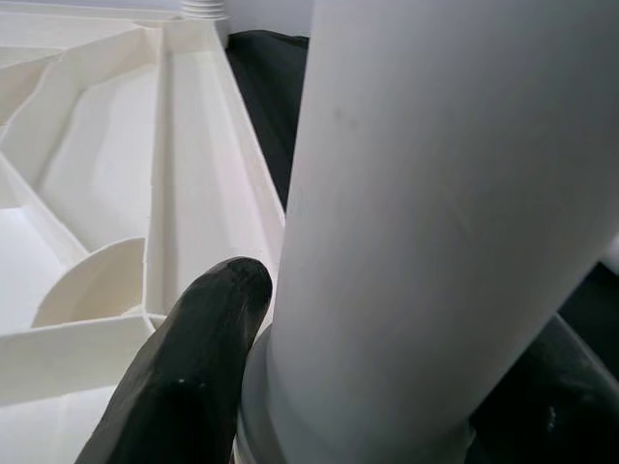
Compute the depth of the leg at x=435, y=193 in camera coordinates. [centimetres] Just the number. 4.9
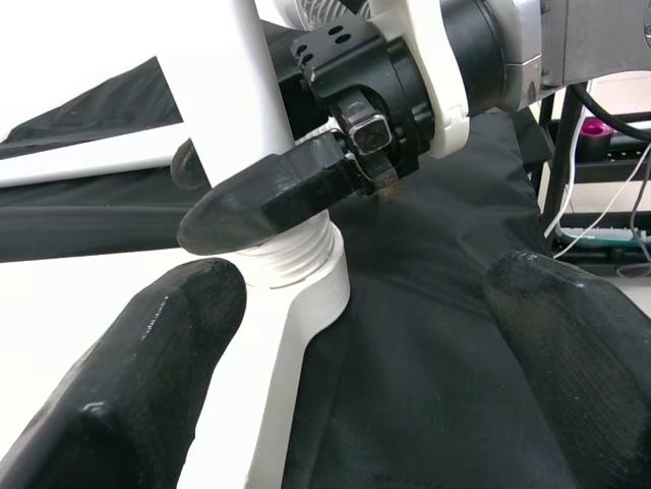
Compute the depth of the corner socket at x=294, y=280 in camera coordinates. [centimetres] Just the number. 17.3
